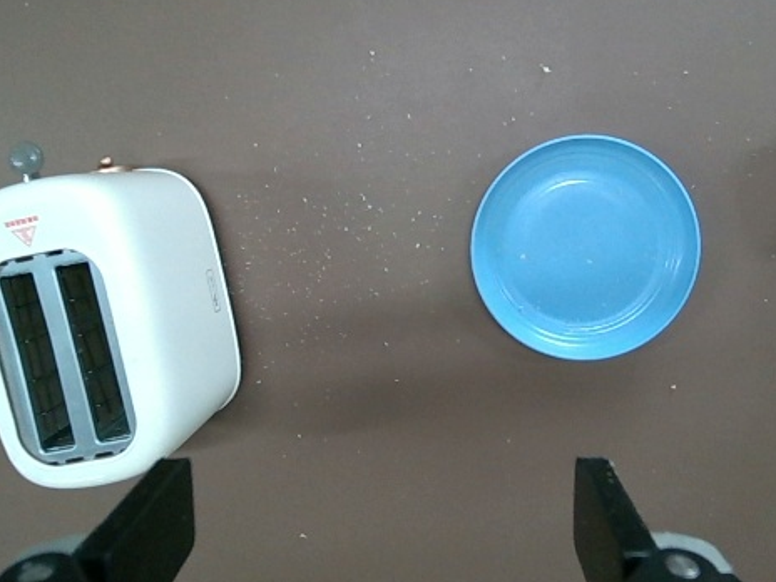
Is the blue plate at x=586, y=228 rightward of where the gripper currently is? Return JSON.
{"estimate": true}

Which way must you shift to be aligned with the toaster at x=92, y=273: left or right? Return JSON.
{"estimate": "left"}

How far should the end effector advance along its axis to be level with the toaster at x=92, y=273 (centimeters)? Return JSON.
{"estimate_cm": 27.7}

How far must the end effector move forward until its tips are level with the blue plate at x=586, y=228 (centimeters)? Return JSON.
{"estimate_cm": 41.8}

